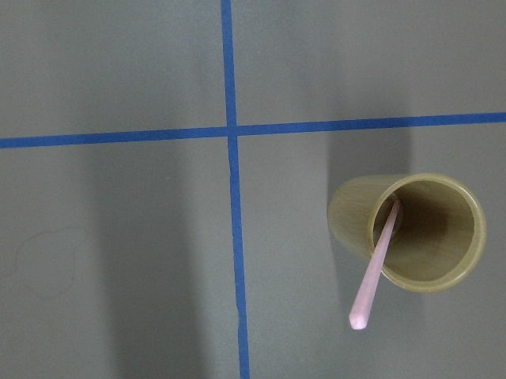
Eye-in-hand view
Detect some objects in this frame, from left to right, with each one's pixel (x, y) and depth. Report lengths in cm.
- pink stick: [360, 310]; 17.5 cm
- beige cup: [439, 236]; 29.7 cm

